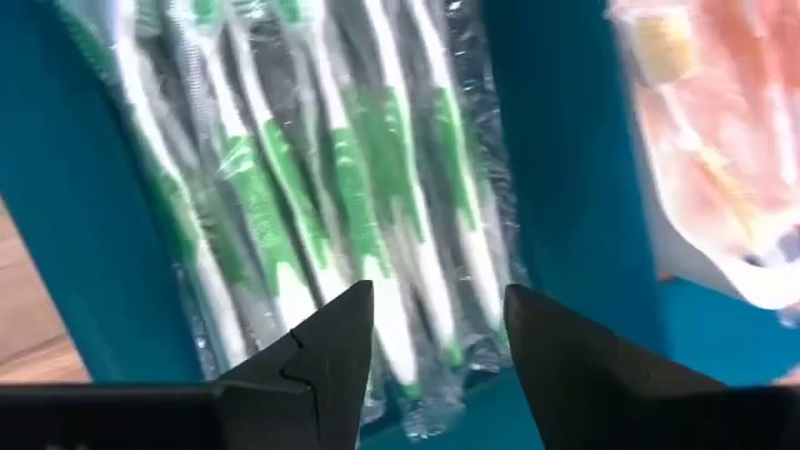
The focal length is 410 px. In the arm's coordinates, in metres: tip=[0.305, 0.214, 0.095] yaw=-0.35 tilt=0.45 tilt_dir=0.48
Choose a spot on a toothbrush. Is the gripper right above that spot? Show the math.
Toothbrush: pixel (368, 245)
Going straight down, the gripper lands at: (387, 274)
Gap right in the picture ≈ -0.008 m
Gap up in the picture ≈ 0.011 m
Picture right, in the arm's axes = (cos(yaw), sin(yaw)) = (cos(-0.35), sin(-0.35)) = (0.939, -0.343)
Picture up, in the arm's axes = (-sin(yaw), cos(yaw)) = (0.343, 0.939)
Move = gap right × picture right + gap up × picture up = -0.008 × (0.939, -0.343) + 0.011 × (0.343, 0.939) = (-0.004, 0.013) m
Target = tip + move = (0.305, 0.214) + (-0.004, 0.013) = (0.301, 0.227) m
Length of the move = √((-0.004)² + 0.013²) = 0.014 m
Lined up (within 0.02 m)? 0.014 < 0.02, so yes
